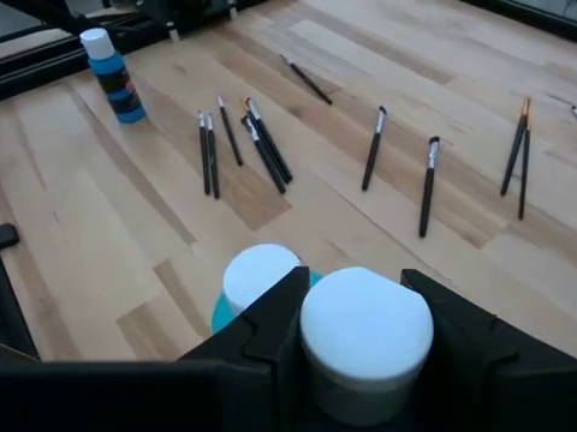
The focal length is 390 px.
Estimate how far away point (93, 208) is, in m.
0.380
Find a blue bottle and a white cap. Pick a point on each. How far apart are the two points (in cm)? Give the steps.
Blue bottle: at (106, 60), depth ~ 41.0 cm
White cap: at (95, 40), depth ~ 39.5 cm
Offset in the image plane ~ 1.5 cm
Depth offset = 41.0 - 39.5 = 1.5 cm
Total distance = sqrt(offset in the image plane**2 + depth offset**2) = sqrt(1.5**2 + 1.5**2) = 2.1 cm
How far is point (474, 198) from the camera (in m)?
0.371
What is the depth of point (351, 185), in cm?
38.8
